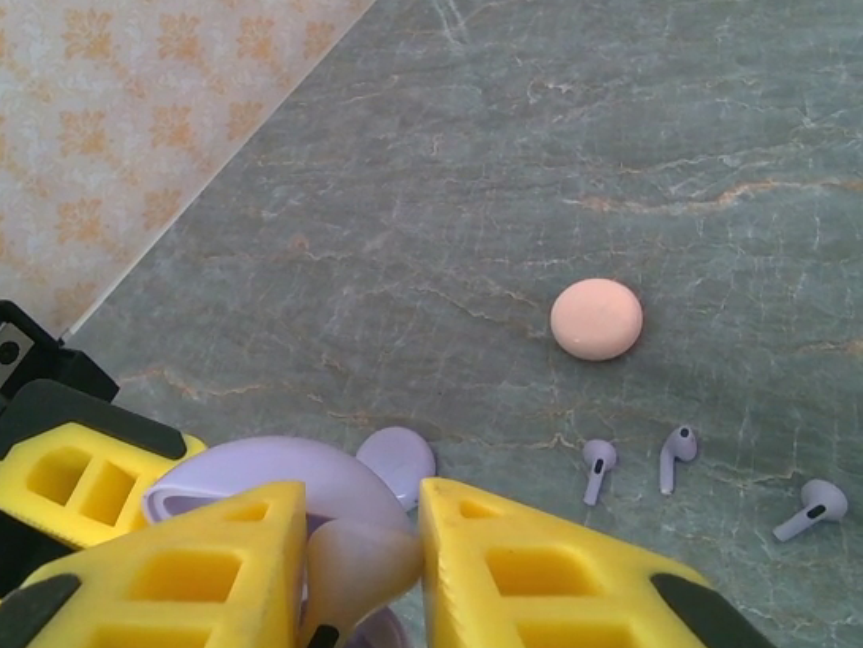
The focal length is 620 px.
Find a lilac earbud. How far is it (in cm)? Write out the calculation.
Location: (681, 444)
Edges: (660, 479), (692, 431)
Span in the image = √((692 − 660)² + (479 − 431)²) = 58 px
True span ≈ 2.8 cm
Depth = focal length × true span ÷ span in the image = 620 × 2.8 ÷ 58 = 29.9 cm
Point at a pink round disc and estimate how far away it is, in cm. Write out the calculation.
Location: (597, 314)
Edges: (551, 320), (642, 320)
Span in the image = 642 − 551 = 91 px
True span ≈ 4.8 cm
Depth = focal length × true span ÷ span in the image = 620 × 4.8 ÷ 91 = 32.7 cm
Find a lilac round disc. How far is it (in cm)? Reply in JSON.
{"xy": [399, 457], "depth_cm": 35.1}
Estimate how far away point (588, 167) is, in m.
0.430
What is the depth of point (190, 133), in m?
0.702
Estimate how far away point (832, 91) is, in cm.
37.8
